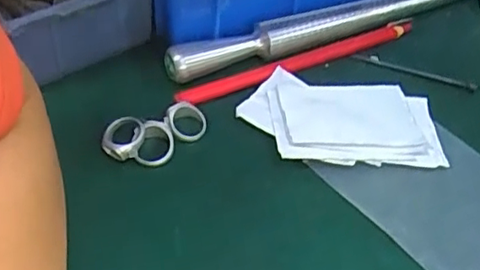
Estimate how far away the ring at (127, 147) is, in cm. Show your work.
Edges: (123, 117), (123, 161)
True size parallel to the image plane ≈ 2.4 cm
Apparent size = 161 - 117 = 44 px
Focal length ≈ 590 px
Depth = focal length × true size / apparent size = 590 × 2.4 / 44 = 32.2 cm
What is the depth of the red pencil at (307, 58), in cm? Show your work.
Edges: (178, 100), (411, 26)
True size parallel to the image plane ≈ 14.8 cm
Apparent size = √((411 - 178)² + (100 - 26)²) = 244 px
Depth = focal length × true size / apparent size = 590 × 14.8 / 244 = 35.8 cm
